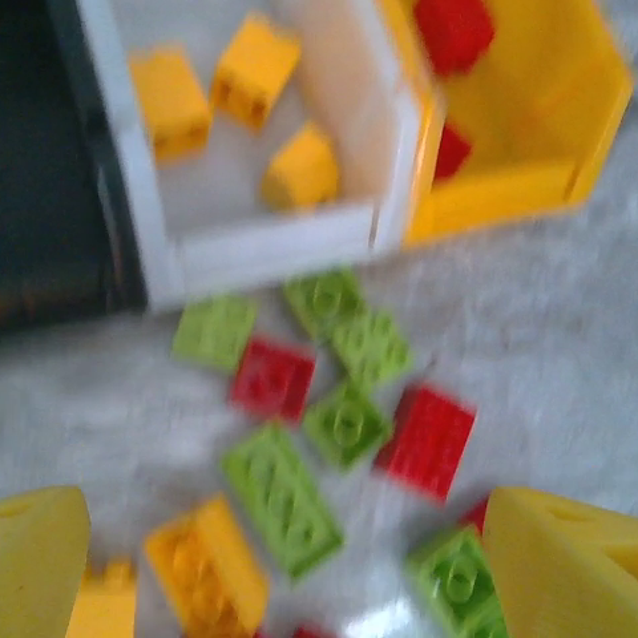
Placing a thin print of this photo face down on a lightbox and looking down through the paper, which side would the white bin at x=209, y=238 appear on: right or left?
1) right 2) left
1)
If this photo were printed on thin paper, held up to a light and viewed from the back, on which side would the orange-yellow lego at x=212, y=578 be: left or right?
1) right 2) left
1)
